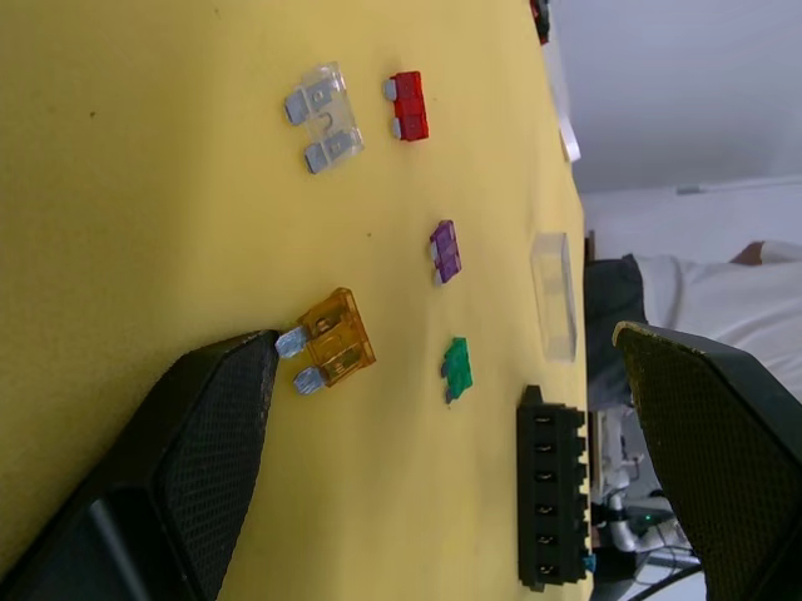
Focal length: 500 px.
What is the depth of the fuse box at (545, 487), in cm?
28.9
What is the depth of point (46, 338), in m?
0.060
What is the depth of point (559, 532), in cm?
26.3
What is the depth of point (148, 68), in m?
0.073
